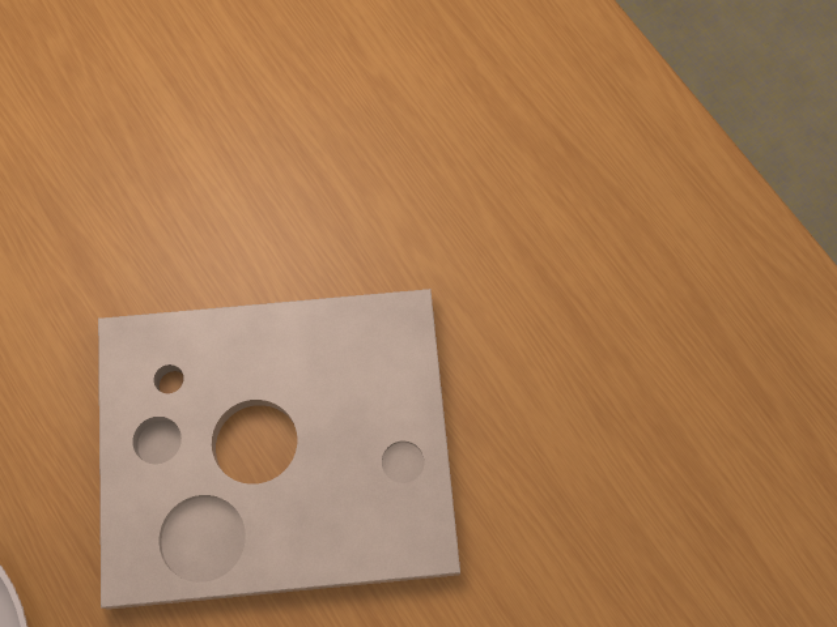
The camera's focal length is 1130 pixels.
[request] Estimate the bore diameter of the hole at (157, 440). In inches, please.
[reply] 1 in
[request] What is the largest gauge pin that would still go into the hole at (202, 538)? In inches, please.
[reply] 2 in
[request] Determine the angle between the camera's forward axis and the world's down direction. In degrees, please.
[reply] 18°
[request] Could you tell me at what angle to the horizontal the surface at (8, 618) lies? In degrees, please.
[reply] 33°
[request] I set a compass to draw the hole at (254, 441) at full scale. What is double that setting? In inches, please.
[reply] 2 in
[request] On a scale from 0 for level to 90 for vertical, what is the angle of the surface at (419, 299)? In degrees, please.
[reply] 0°
